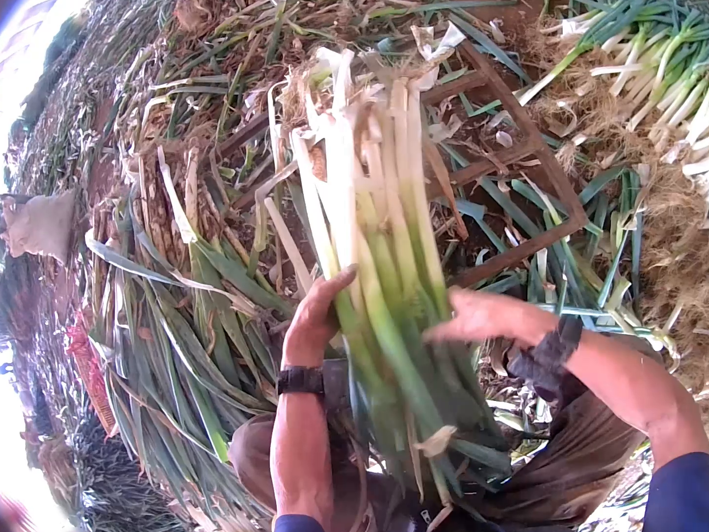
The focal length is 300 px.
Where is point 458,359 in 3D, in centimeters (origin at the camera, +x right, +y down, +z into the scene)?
(14.6, 13.4, 39.8)

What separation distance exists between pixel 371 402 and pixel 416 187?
343 millimetres

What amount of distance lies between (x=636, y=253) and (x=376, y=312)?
30.31 inches

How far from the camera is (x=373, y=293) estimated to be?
0.43 m

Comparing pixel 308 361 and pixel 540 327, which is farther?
pixel 308 361

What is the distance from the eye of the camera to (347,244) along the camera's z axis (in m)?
0.44

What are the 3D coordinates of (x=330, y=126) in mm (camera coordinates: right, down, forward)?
(-45, -228, 459)

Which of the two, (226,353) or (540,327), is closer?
(540,327)

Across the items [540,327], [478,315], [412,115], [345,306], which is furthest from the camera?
[412,115]

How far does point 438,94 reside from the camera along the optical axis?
50.8 centimetres

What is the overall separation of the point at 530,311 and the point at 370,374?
0.24 metres

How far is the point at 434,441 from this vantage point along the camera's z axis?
1.024ft

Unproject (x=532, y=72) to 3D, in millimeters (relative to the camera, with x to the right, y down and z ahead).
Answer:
(553, -650, 707)

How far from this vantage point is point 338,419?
0.50m

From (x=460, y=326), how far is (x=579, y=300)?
0.51 metres

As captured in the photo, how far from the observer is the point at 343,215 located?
446 mm

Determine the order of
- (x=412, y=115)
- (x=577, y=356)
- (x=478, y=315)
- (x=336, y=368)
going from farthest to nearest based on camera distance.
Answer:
(x=412, y=115)
(x=336, y=368)
(x=478, y=315)
(x=577, y=356)

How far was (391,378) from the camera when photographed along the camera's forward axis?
1.280 ft

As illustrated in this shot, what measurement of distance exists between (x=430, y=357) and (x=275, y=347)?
27.4 centimetres

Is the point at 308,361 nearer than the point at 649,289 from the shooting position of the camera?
Yes

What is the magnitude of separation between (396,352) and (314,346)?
120 mm

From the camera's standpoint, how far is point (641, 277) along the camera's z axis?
23.06 inches

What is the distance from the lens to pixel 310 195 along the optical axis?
0.48 meters
